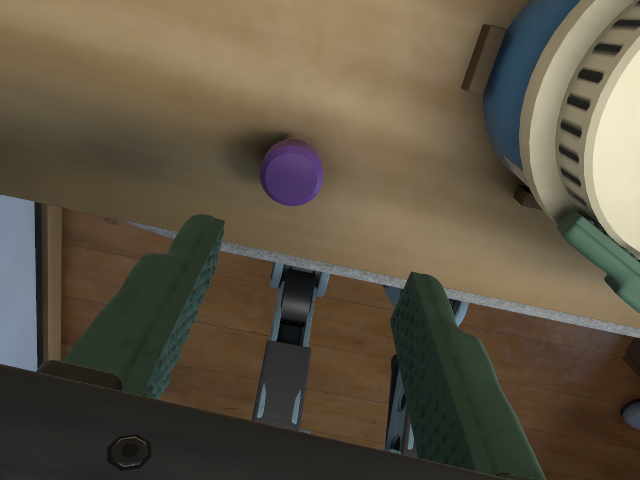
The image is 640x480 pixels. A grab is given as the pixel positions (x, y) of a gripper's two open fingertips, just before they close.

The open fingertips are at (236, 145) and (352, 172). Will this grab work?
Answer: Yes

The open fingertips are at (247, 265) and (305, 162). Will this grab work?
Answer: No

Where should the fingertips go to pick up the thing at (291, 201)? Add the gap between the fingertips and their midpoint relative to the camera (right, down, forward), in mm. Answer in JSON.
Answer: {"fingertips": [[244, 152], [343, 172]], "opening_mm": 55, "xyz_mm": [-14, -42, 266]}

